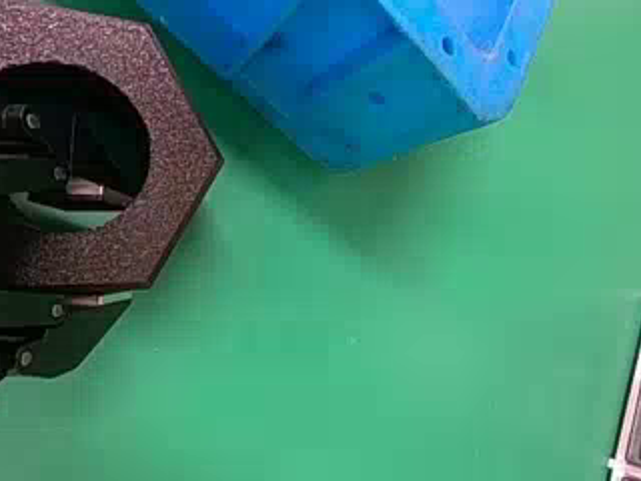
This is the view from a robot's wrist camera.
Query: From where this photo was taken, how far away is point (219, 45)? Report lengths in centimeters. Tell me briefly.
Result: It's roughly 17.8 cm from the lens.
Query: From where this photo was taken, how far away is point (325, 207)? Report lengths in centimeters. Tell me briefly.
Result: It's roughly 23.6 cm from the lens.
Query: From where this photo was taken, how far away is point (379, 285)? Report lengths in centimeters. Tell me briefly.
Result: It's roughly 25.2 cm from the lens.
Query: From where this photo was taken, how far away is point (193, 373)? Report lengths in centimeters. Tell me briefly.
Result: It's roughly 19.2 cm from the lens.
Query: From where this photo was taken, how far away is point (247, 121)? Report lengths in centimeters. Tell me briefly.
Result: It's roughly 21.5 cm from the lens.
